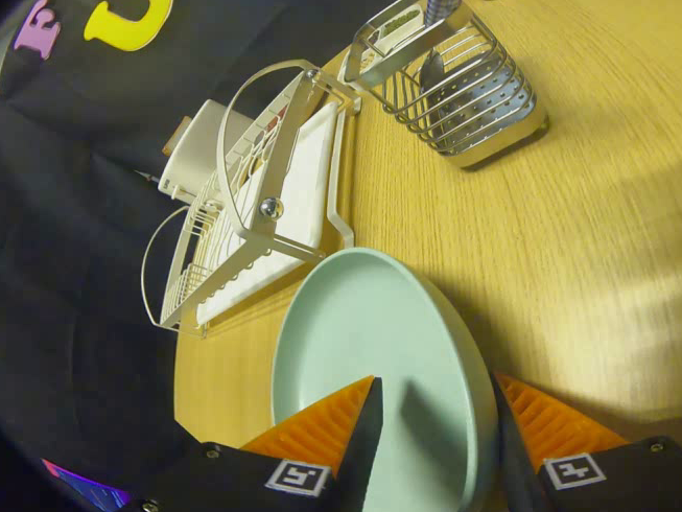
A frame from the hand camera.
* **estimated depth of the pale green plate at <392, 376>:** 17.2 cm
* **the spot at <586, 204> → the pale green plate at <392, 376> length:** 14.1 cm
* **the spot at <274, 204> vs the spot at <143, 248> farther:** the spot at <143, 248>
